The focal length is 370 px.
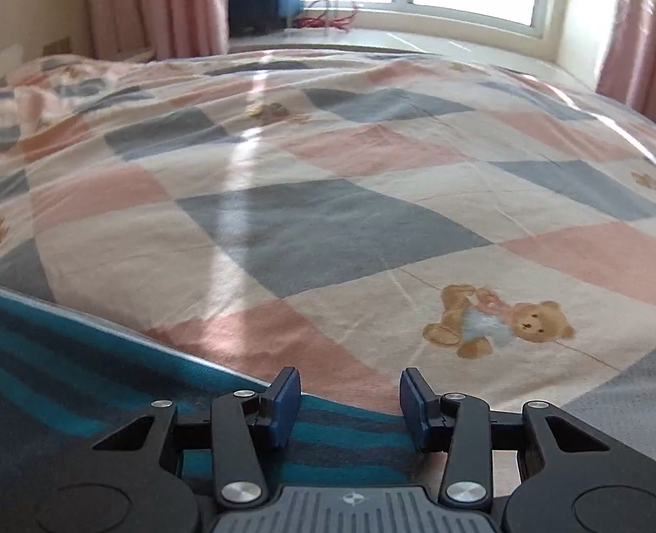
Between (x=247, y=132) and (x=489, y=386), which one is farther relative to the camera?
(x=247, y=132)

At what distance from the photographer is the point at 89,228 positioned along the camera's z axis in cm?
26.5

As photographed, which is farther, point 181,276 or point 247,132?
point 247,132

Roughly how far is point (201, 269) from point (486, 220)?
19.5 centimetres

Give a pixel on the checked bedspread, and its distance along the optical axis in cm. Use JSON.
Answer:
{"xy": [358, 216], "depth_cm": 26.3}

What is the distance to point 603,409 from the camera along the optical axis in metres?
0.110

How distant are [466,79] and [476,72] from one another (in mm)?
68

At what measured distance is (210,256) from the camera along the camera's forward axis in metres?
0.240

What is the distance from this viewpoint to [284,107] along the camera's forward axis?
452 millimetres

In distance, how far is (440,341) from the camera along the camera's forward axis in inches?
6.62

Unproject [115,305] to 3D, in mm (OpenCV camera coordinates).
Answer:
(-134, 22, 211)

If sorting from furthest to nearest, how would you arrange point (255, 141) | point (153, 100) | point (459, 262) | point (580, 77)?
point (580, 77) > point (153, 100) > point (255, 141) > point (459, 262)

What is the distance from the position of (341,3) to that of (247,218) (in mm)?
1769

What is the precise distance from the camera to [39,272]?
0.235 meters

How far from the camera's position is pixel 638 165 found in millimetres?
345

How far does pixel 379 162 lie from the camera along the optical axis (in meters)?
0.327

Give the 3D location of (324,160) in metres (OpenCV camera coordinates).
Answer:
(-0.004, -0.097, 0.336)

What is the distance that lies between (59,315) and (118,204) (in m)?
0.138
